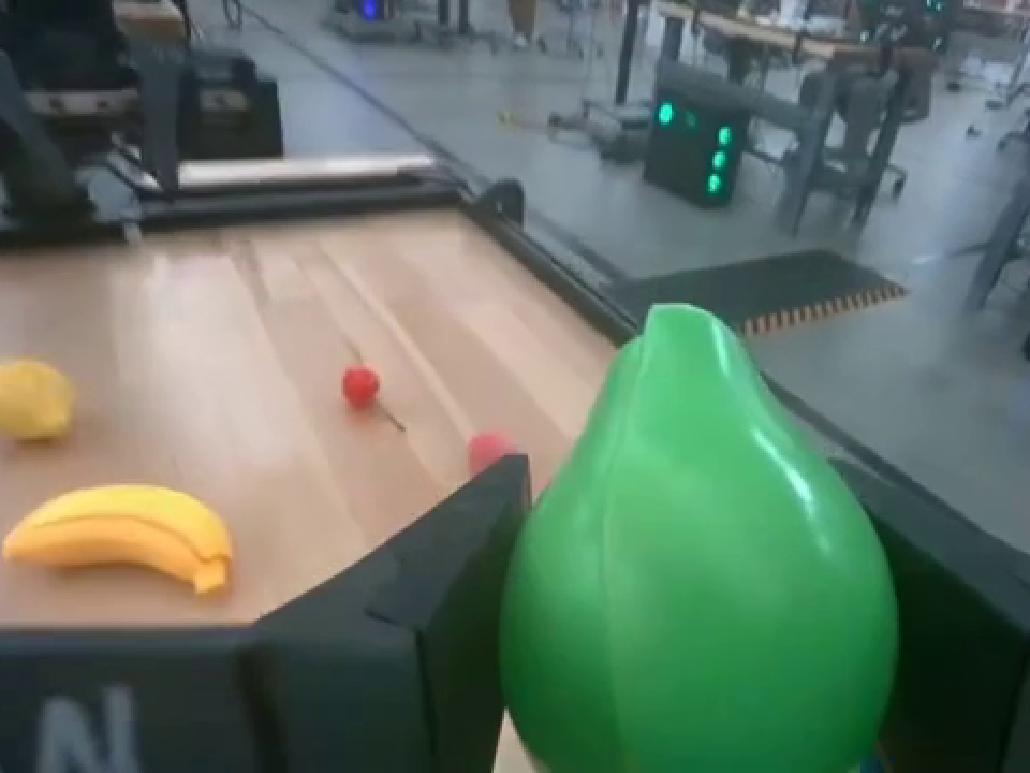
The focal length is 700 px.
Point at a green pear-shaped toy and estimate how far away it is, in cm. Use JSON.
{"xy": [700, 623], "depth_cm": 6.8}
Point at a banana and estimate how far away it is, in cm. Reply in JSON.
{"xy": [110, 524], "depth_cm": 31.4}
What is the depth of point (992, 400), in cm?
228.3
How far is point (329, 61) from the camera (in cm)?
472.6
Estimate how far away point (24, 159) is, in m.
0.355
